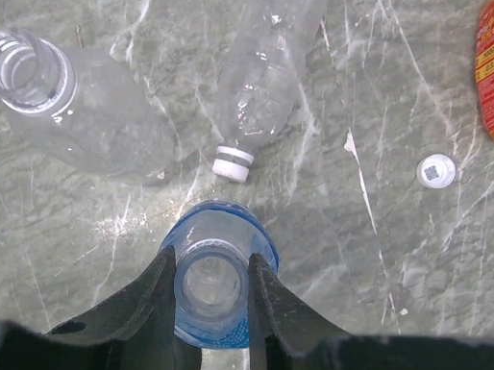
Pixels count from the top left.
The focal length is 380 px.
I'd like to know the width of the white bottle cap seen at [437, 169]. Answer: Approx. 1.4 inches.
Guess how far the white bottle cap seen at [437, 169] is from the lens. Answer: Approx. 13.6 inches.
